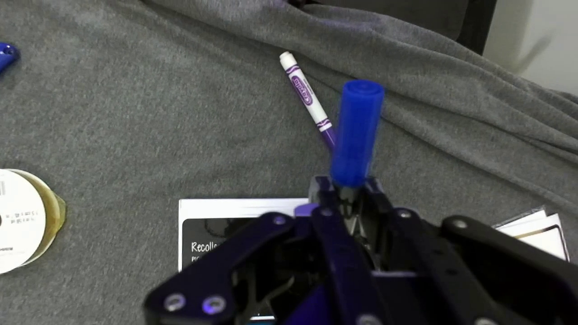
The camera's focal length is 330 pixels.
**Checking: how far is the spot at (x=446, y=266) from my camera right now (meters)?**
0.091 meters

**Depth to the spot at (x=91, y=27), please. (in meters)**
0.343 meters

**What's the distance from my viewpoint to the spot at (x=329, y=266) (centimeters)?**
9.0 centimeters

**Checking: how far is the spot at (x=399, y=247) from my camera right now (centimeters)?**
11.6 centimeters

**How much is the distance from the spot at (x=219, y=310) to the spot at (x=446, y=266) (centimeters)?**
6.2 centimeters

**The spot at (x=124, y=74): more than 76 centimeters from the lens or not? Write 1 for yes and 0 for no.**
0

